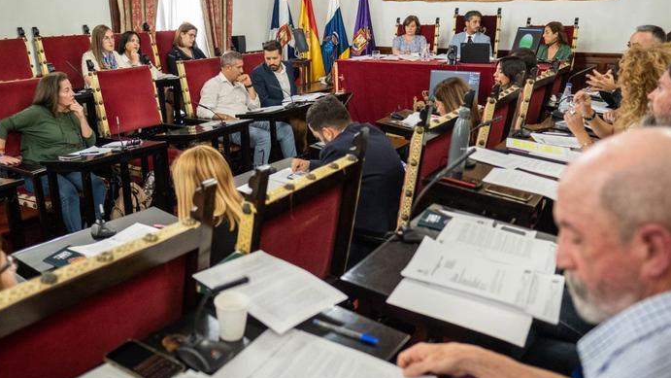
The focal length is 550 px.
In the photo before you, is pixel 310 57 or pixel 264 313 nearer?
pixel 264 313

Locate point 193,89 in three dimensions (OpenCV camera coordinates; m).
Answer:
(-1.12, -0.79, 4.35)

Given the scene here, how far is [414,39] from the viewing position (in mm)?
6953

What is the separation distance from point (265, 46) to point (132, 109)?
147 cm

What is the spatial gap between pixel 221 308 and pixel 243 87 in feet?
11.8

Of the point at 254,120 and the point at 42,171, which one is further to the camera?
the point at 254,120

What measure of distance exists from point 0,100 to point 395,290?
2.87 meters

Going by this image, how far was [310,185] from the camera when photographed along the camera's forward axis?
1483 mm

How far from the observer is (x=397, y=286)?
4.33 ft

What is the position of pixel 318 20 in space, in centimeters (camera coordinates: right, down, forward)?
(-27, -263, 855)

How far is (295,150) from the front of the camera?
466cm

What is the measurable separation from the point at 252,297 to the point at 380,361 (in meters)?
0.32

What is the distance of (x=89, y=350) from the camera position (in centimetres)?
104

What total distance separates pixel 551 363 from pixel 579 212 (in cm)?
86

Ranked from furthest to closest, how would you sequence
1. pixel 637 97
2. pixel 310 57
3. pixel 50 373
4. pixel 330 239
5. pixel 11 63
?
pixel 310 57 → pixel 11 63 → pixel 637 97 → pixel 330 239 → pixel 50 373

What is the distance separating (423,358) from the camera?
1.02 m

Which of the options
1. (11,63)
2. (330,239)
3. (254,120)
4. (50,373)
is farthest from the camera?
(11,63)

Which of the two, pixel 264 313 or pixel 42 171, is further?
pixel 42 171

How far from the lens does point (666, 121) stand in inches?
78.8

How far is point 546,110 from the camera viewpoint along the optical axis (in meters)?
4.23

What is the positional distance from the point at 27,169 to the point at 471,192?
7.20 ft

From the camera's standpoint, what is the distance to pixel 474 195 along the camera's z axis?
2030 millimetres

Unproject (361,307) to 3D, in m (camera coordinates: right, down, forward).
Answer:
(0.07, 0.32, 1.48)
